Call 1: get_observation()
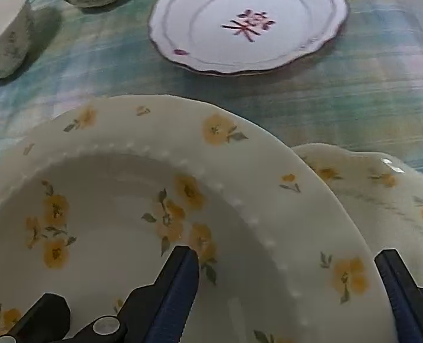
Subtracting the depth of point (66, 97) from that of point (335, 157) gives -0.12 metres.
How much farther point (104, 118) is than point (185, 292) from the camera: 0.04 metres.
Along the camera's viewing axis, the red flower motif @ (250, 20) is 0.32 metres out.
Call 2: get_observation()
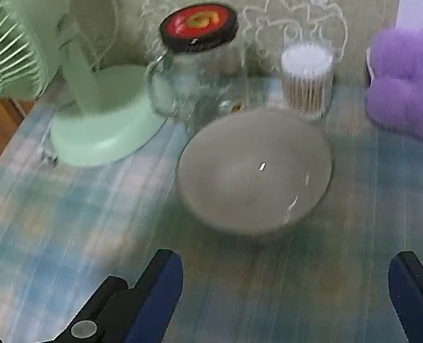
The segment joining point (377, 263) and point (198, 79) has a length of 0.23 metres.
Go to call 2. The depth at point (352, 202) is 0.32 metres.
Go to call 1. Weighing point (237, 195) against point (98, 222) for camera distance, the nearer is point (237, 195).
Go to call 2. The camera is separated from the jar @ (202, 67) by 0.31 metres.
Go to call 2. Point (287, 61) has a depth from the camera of 0.35 metres.
